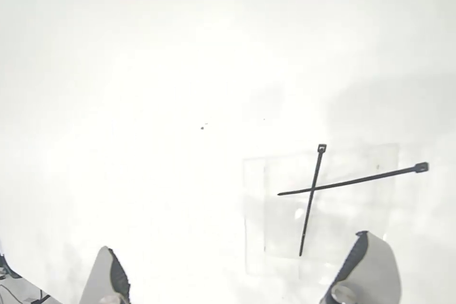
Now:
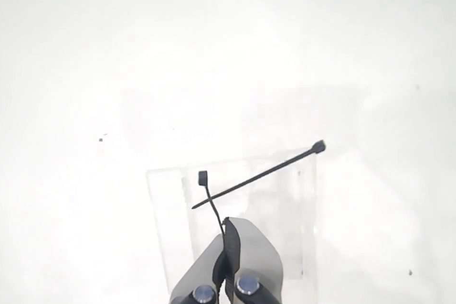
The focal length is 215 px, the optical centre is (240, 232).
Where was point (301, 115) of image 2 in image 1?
[403, 109]
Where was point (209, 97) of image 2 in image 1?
[309, 95]
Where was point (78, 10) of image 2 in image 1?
[208, 25]
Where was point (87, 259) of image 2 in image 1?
[183, 229]
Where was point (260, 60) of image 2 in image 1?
[367, 57]
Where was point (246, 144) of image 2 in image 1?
[339, 137]
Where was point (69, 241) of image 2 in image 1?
[172, 213]
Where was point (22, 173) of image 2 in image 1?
[147, 158]
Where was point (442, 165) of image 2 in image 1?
out of view
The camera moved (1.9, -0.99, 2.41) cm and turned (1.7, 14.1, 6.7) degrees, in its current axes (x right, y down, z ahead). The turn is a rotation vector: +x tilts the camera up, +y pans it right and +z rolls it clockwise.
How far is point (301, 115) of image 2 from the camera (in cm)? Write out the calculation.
Match in image 1: (403, 109)
Lens distortion: small
Without the rotation = (403, 109) rotated by (-1.7, -14.1, -6.7) degrees = (318, 119)
Shift in x = 318 - 301 = 17 px
Pixels from centre = 318 - 240 = 78 px
Depth = (focal length * move right - pixels from centre * move ahead) / shift = (215 * 1.9 - 78 * 2.41) / 17 = (408.5 - 187.98) / 17 = 220.52 / 17 = 13.0 cm
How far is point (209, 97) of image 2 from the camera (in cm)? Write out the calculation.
Match in image 1: (309, 95)
Lens distortion: small
Without the rotation = (309, 95) rotated by (-1.7, -14.1, -6.7) degrees = (238, 105)
Shift in x = 238 - 209 = 29 px
Pixels from centre = 238 - 240 = -2 px
Depth = (focal length * move right - pixels from centre * move ahead) / shift = (215 * 1.9 - (-2) * 2.41) / 29 = (408.5 - (-4.82)) / 29 = 413.32 / 29 = 14.3 cm
